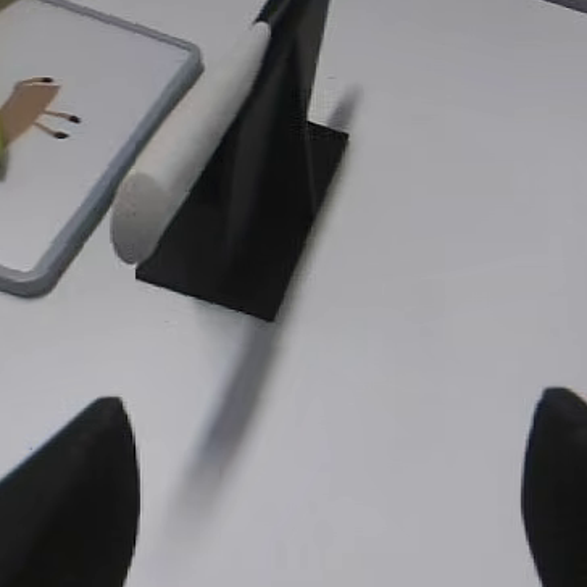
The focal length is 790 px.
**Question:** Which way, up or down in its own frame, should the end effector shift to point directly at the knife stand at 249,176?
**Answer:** Down

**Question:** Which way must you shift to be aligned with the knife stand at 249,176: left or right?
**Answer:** Left

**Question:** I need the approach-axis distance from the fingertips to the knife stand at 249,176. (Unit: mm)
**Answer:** 263 mm

